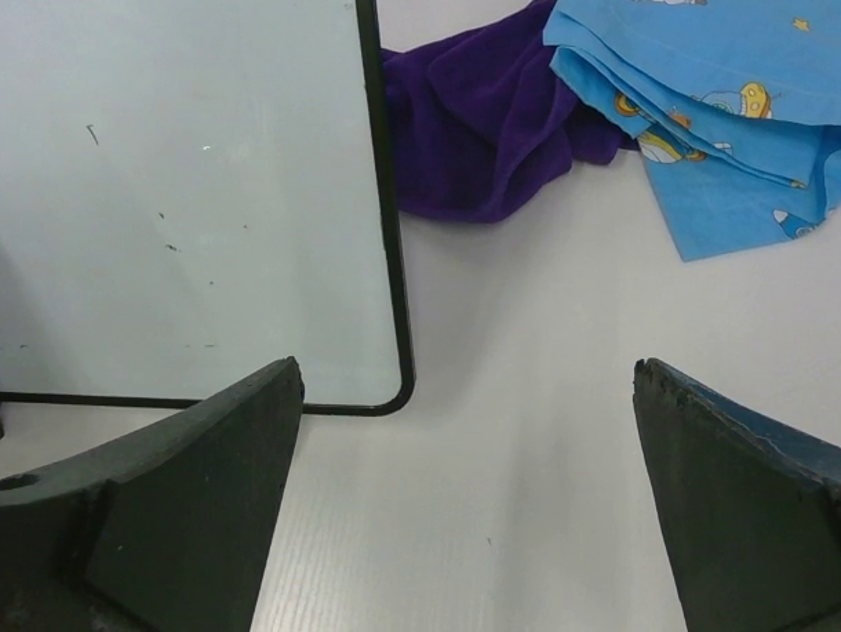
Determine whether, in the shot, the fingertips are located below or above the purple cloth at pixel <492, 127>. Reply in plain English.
In the shot, the fingertips are below the purple cloth at pixel <492, 127>.
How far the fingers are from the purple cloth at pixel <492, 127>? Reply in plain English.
Around 219 millimeters to the purple cloth at pixel <492, 127>.
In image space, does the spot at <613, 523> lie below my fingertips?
Yes.
